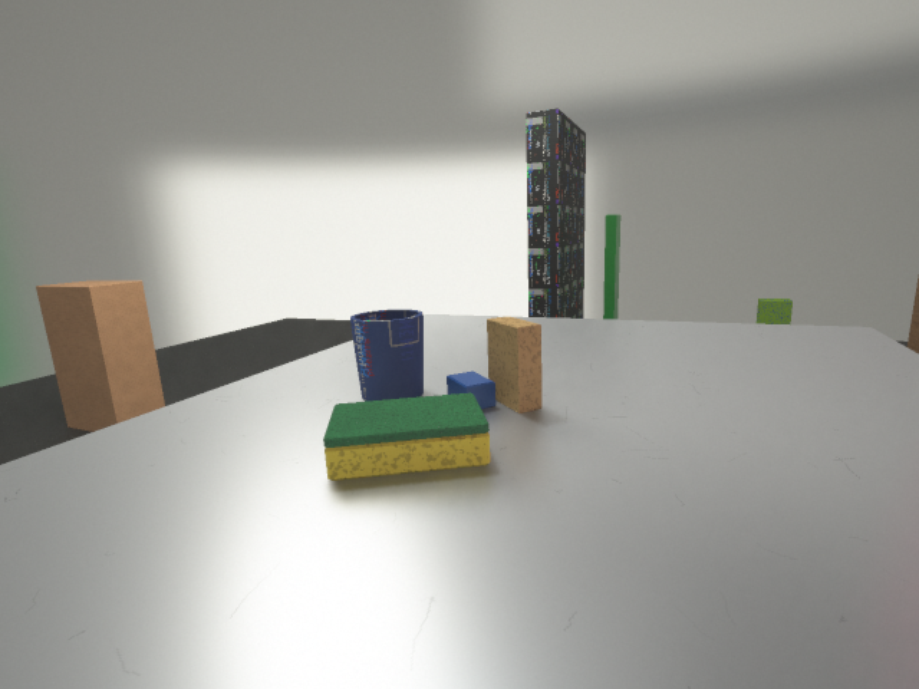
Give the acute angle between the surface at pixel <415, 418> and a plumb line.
90 degrees
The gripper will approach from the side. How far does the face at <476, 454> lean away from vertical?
0 degrees
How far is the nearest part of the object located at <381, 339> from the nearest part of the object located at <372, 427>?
3 inches
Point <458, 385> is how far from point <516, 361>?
2 inches
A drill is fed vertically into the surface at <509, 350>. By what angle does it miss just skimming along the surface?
0 degrees
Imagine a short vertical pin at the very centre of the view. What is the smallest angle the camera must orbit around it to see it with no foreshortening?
13 degrees
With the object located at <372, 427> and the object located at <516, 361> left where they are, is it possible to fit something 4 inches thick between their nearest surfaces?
nope
